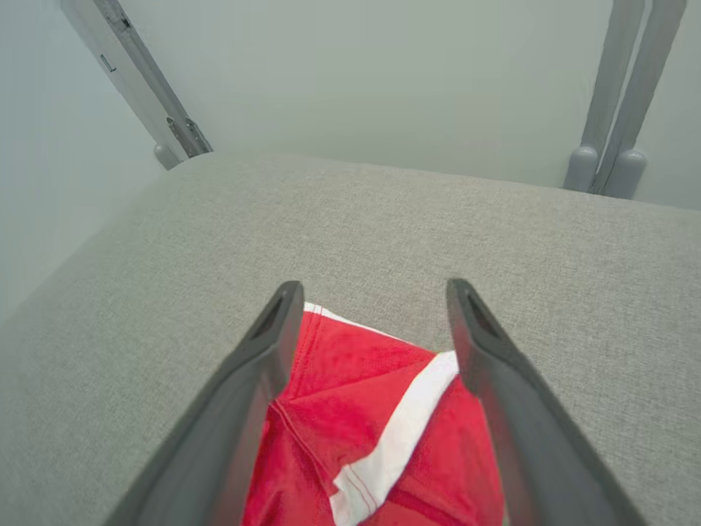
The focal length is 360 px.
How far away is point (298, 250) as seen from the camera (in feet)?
1.206

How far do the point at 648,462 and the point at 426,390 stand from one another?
133 millimetres

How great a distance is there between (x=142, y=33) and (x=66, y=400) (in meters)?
0.891

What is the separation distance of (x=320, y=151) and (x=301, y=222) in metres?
0.517

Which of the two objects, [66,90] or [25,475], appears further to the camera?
[66,90]

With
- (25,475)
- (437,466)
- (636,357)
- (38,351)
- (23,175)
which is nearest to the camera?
(437,466)

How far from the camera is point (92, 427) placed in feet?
1.011

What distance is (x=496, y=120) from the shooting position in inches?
23.27

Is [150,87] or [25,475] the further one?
[150,87]

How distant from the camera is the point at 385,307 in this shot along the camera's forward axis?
11.66 inches

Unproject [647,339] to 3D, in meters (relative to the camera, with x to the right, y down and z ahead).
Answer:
(0.200, 0.051, 0.231)

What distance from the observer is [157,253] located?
0.432 meters

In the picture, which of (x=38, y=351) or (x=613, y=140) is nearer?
(x=38, y=351)

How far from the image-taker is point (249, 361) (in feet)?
0.262

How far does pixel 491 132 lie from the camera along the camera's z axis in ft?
2.007

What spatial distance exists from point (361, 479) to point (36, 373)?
1.261 feet

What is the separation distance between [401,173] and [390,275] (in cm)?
17.9

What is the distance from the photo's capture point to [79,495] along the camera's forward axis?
0.278 metres

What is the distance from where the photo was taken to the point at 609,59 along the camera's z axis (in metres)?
0.451

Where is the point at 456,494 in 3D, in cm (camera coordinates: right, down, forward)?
(5.3, 11.5, 17.6)

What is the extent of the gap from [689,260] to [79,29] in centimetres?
107.1

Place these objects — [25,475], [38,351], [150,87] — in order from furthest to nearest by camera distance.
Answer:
[150,87] > [38,351] > [25,475]

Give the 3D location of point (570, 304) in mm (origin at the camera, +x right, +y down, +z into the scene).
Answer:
(163, 31, 260)
